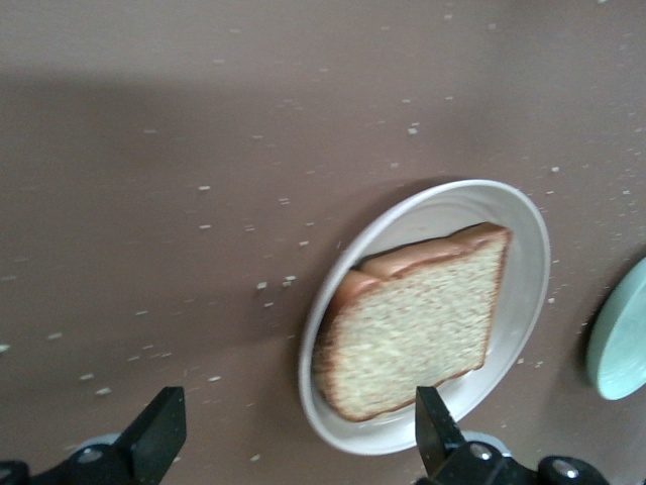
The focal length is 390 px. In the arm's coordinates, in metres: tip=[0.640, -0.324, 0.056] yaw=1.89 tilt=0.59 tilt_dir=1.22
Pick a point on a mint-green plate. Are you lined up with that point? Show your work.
Mint-green plate: at (618, 338)
Where the gripper would land: (251, 314)
Offset right in the image ≈ 0.412 m
Offset up in the image ≈ -0.167 m
Image right, in the arm's axes = (cos(yaw), sin(yaw)) = (cos(1.89), sin(1.89)) = (-0.314, 0.949)
Image up, in the arm's axes = (-sin(yaw), cos(yaw)) = (-0.949, -0.314)
Move = offset right * image right + offset up * image up = 0.412 * (-0.314, 0.949) + (-0.167) * (-0.949, -0.314) = (0.029, 0.443) m
New position = tip + move = (0.640, -0.324) + (0.029, 0.443) = (0.669, 0.119) m
Length of the move = sqrt(0.029^2 + 0.443^2) = 0.444 m
Lined up (within 0.02 m)? 0.444 >= 0.02, so no
